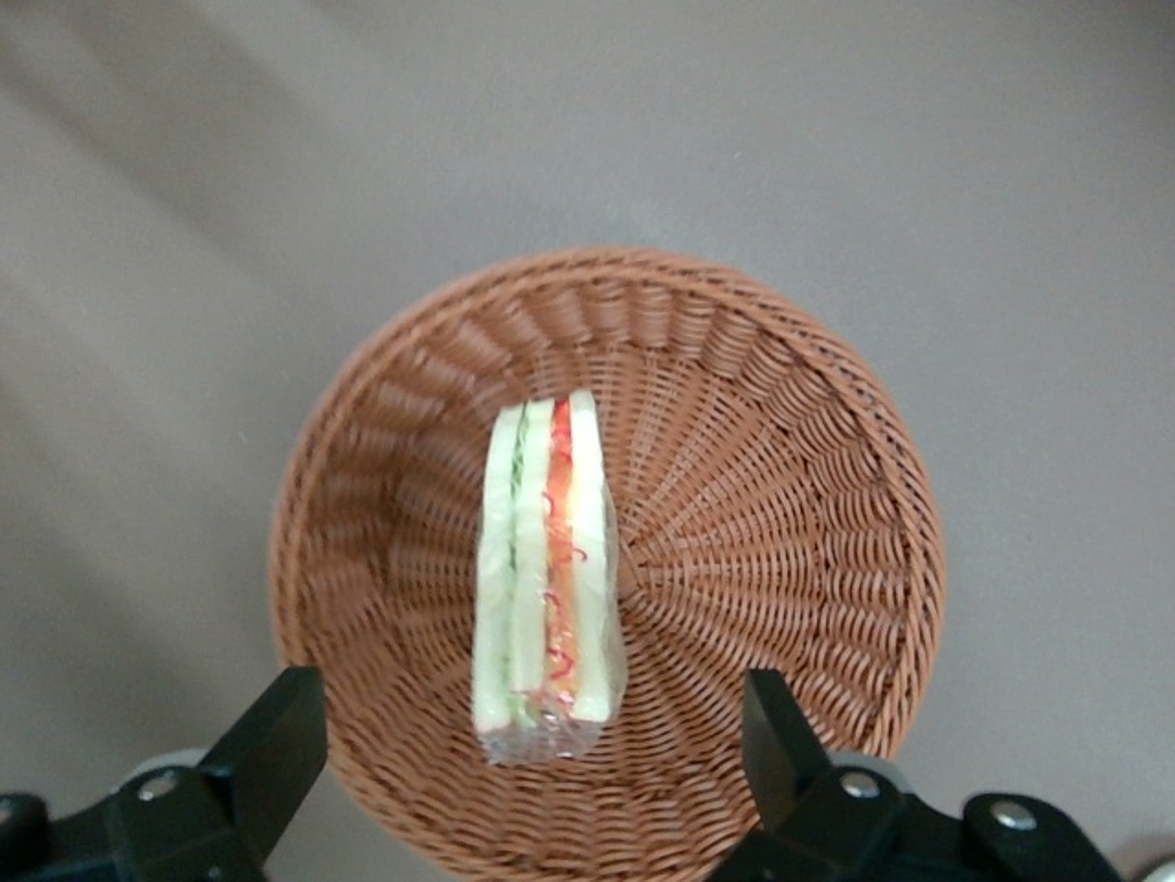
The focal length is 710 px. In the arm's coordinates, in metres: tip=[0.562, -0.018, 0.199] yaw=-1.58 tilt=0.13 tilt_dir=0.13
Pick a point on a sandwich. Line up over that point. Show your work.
Sandwich: at (542, 570)
Where the gripper would land: (562, 585)
Gap right in the picture ≈ -0.008 m
Gap up in the picture ≈ 0.004 m
Picture right, in the arm's axes = (cos(yaw), sin(yaw)) = (cos(-1.58), sin(-1.58)) = (-0.009, -1.000)
Picture up, in the arm's axes = (-sin(yaw), cos(yaw)) = (1.000, -0.009)
Move = gap right × picture right + gap up × picture up = -0.008 × (-0.009, -1.000) + 0.004 × (1.000, -0.009) = (0.004, 0.008) m
Target = tip + move = (0.562, -0.018) + (0.004, 0.008) = (0.566, -0.010) m
Distance to move = √(0.004² + 0.008²) = 0.009 m
Lined up before the move (within 0.02 m)? 0.009 < 0.02, so yes
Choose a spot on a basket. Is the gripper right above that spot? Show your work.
Basket: at (773, 495)
Where the gripper would land: (562, 585)
Gap right in the picture ≈ 0.098 m
Gap up in the picture ≈ 0.023 m
Picture right, in the arm's axes = (cos(yaw), sin(yaw)) = (cos(-1.58), sin(-1.58)) = (-0.009, -1.000)
Picture up, in the arm's axes = (-sin(yaw), cos(yaw)) = (1.000, -0.009)
Move = gap right × picture right + gap up × picture up = 0.098 × (-0.009, -1.000) + 0.023 × (1.000, -0.009) = (0.022, -0.098) m
Target = tip + move = (0.562, -0.018) + (0.022, -0.098) = (0.584, -0.116) m
Distance to move = √(0.022² + (-0.098)²) = 0.100 m
Lined up (within 0.02 m)? 0.100 ≥ 0.02, so no
